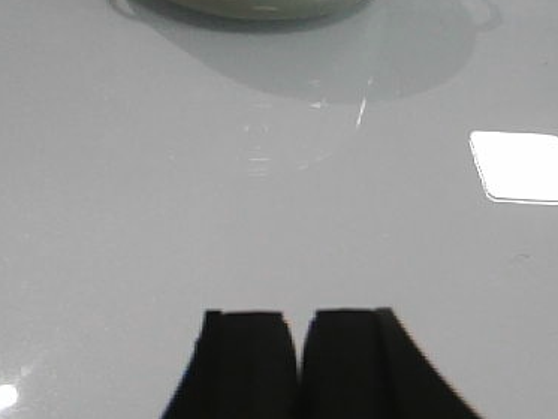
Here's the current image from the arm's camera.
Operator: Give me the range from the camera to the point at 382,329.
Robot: Approximately 109 mm.
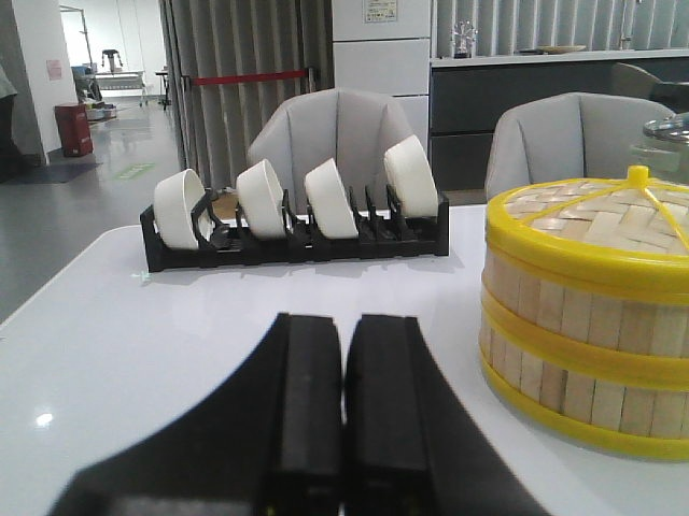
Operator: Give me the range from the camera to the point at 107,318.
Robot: Approximately 579 mm.
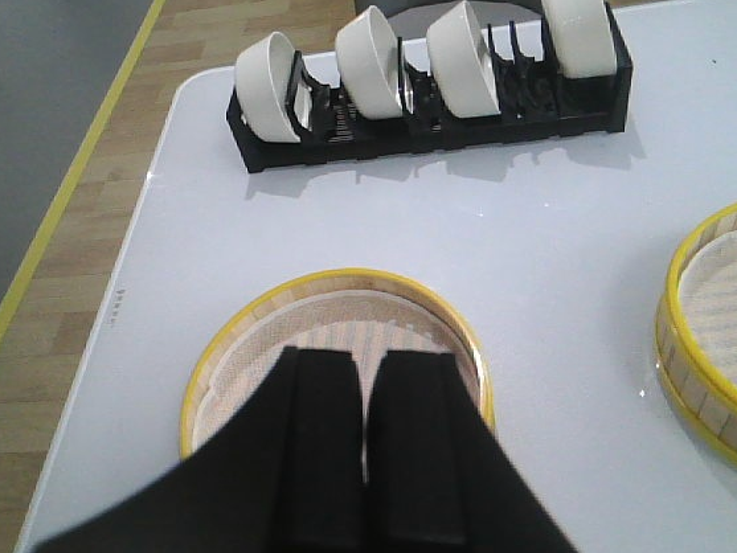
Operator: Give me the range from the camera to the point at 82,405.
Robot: Approximately 559 mm.
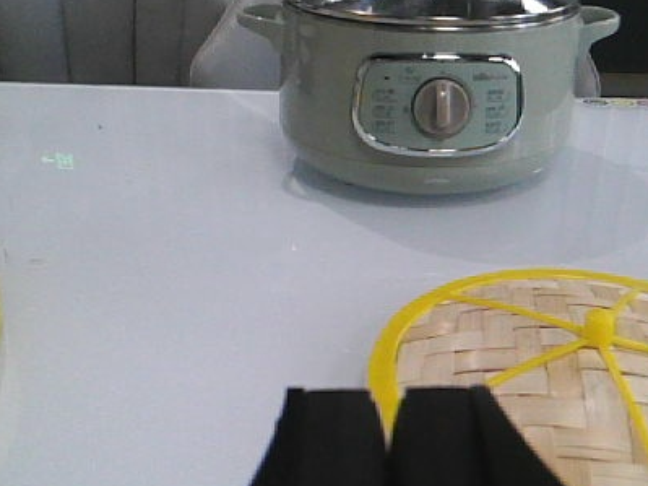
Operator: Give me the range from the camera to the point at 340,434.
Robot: Approximately 103 mm.
